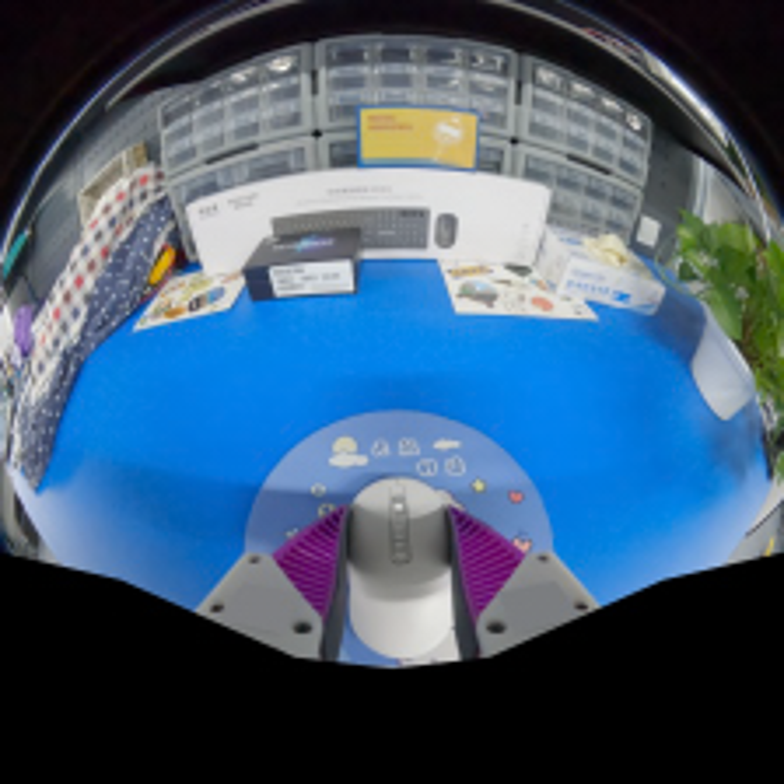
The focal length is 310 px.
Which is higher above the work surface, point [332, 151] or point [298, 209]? Point [332, 151].
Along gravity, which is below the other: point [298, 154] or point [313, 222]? Point [313, 222].
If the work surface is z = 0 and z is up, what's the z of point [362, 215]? 0.071 m.
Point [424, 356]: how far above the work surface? 0.000 m.
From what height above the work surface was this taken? 0.209 m.
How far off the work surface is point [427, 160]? 0.152 m.
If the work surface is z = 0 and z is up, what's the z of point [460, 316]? 0.000 m.
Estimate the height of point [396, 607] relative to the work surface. 0.044 m.
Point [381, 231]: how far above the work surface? 0.047 m.
